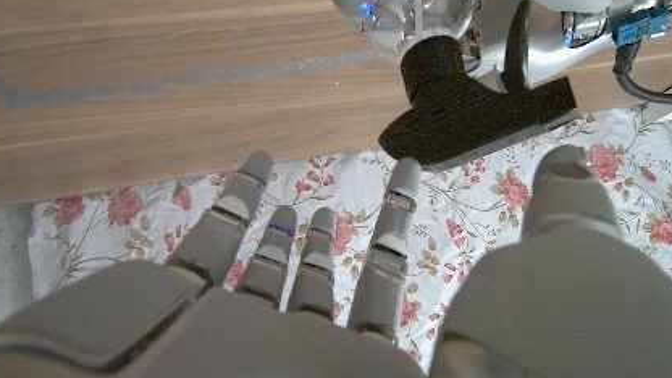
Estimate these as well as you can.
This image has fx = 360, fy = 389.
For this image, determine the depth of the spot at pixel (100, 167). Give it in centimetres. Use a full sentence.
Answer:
In this image, the depth of the spot at pixel (100, 167) is roughly 57cm.
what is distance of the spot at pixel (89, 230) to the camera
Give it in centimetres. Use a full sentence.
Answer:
The depth of the spot at pixel (89, 230) is 64cm.
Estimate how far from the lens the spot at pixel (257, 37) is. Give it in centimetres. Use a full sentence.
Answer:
The spot at pixel (257, 37) appears at a camera distance of 41cm.
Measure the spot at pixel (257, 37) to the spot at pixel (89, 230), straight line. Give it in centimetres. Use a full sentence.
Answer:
Going straight from the spot at pixel (257, 37) to the spot at pixel (89, 230) covers 47cm.
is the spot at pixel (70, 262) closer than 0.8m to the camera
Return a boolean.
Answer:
True
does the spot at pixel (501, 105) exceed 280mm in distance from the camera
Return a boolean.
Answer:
False
